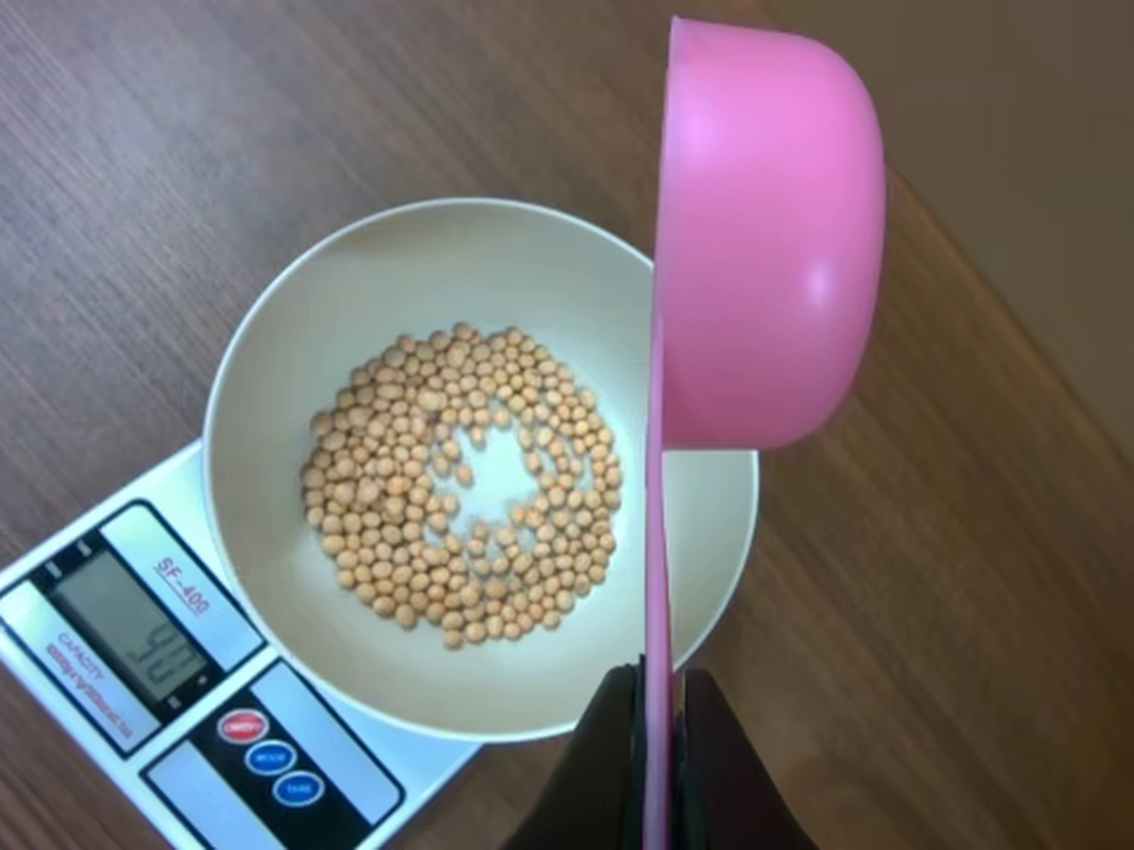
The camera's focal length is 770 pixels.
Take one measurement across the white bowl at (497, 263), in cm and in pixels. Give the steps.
Real span ≈ 15.9 cm
Edges: (421, 729), (431, 200)
Span in the image = √((431 - 421)² + (729 - 200)²) = 529 px
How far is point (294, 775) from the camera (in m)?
0.261
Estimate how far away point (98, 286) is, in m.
0.293
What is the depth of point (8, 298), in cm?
28.1
